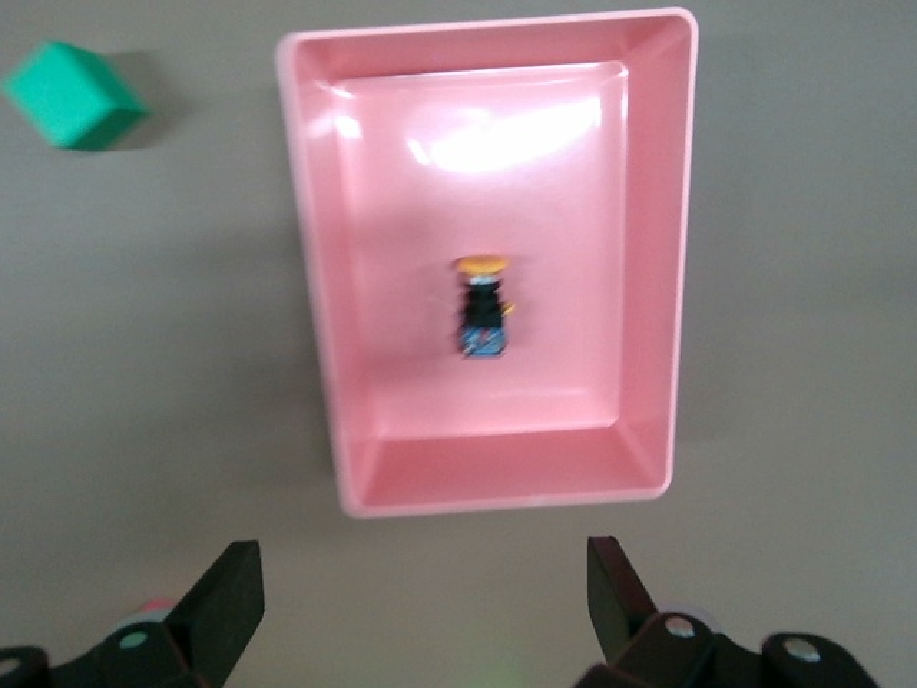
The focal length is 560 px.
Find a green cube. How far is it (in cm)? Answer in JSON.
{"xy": [65, 89], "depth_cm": 36.5}
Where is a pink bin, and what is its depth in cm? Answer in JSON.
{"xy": [520, 139], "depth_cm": 42.5}
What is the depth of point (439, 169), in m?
0.432
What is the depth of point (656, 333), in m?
0.410
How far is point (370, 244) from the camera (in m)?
0.450
